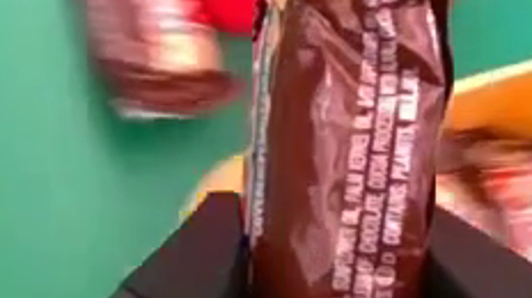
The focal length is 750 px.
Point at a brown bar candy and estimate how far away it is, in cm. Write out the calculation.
Position in the image: (354, 60)
Endpoints: (249, 173), (432, 183)
Size in the image = √((432 − 249)² + (183 − 173)²) = 183 px
Physical size ≈ 2.0 cm
Distance from the camera = focal length × physical size ÷ size in the image = 750 × 2.0 ÷ 183 = 8.2 cm
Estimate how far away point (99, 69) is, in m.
0.249
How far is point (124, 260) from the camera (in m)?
0.228
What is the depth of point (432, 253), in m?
0.082
